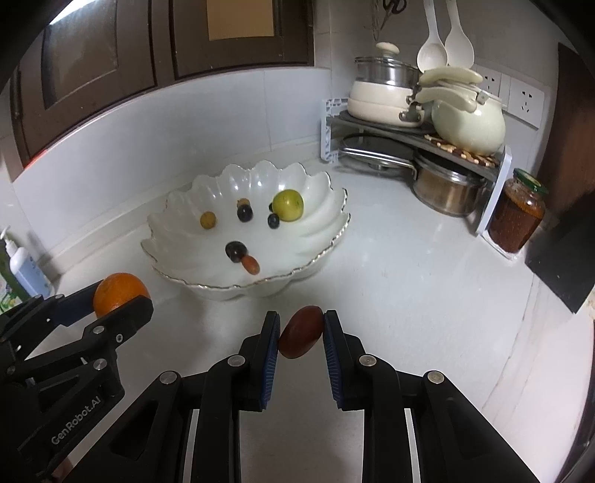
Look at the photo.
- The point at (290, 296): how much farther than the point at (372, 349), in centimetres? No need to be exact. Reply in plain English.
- Roughly 5 centimeters farther from the camera.
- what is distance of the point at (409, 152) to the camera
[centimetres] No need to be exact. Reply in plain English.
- Around 49 centimeters.
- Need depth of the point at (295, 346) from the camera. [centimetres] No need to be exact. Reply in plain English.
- Looks like 11 centimeters.
